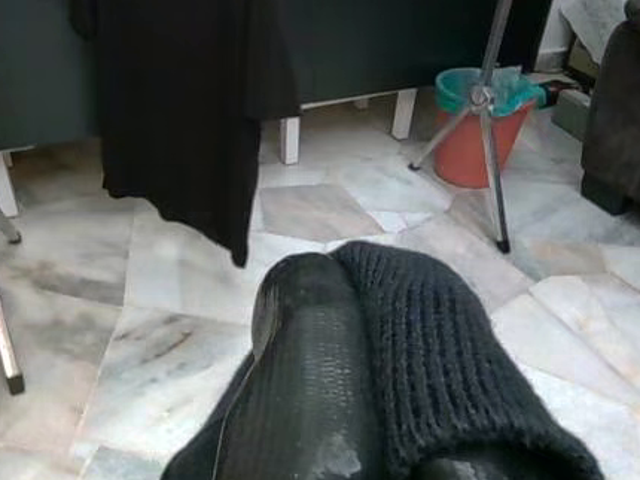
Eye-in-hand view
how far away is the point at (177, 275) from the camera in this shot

Somewhere near 123.2 cm.

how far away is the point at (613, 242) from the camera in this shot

Somewhere near 137.2 cm.

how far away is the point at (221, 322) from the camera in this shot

Somewhere near 114.4 cm.

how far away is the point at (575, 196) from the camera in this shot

Somewhere near 151.5 cm.

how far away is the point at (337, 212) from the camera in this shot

Somewhere near 143.2 cm.

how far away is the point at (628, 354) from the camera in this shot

Somewhere near 111.1 cm.

